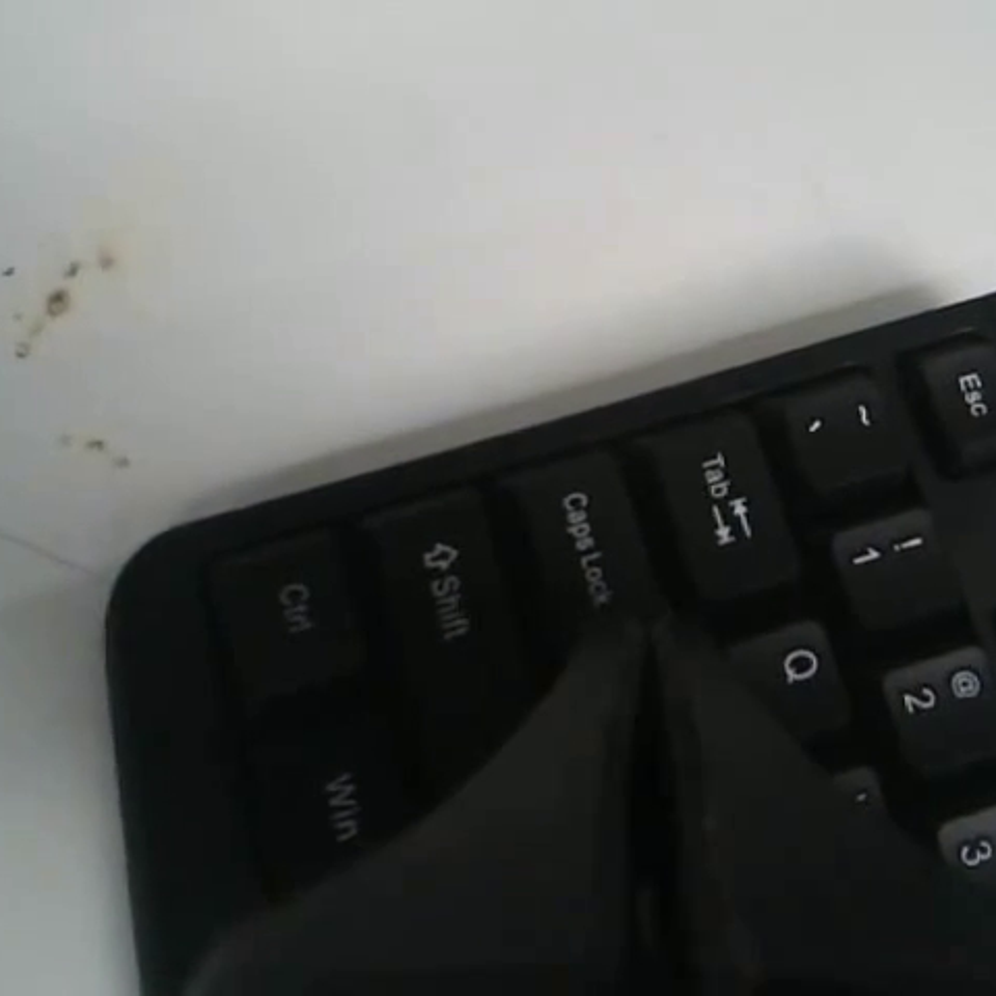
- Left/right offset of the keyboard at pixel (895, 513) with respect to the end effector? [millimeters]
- right: 34mm
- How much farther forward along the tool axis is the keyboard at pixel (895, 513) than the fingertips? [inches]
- 1.0in
